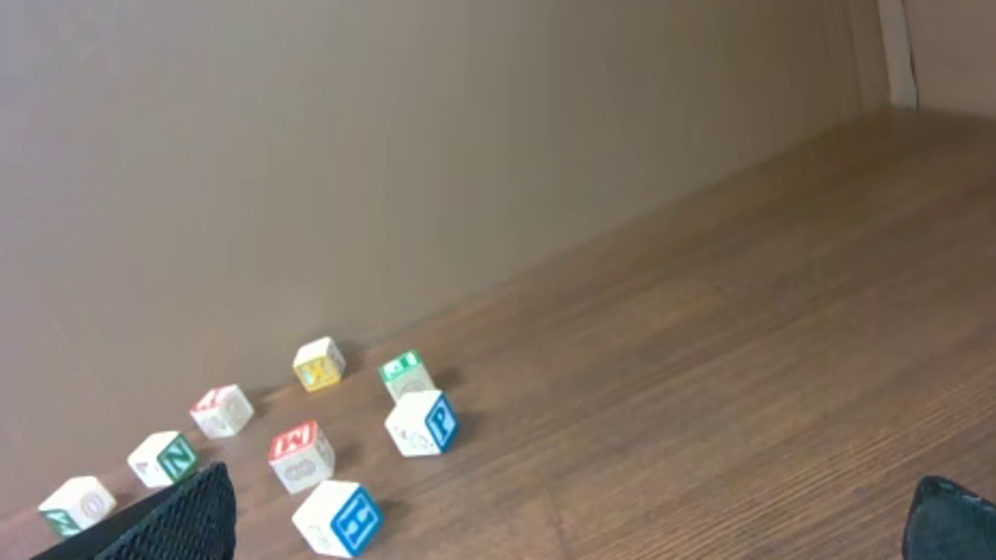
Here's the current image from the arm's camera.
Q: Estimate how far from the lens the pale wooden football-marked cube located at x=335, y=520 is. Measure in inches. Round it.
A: 15
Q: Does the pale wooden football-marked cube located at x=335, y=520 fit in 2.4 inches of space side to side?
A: yes
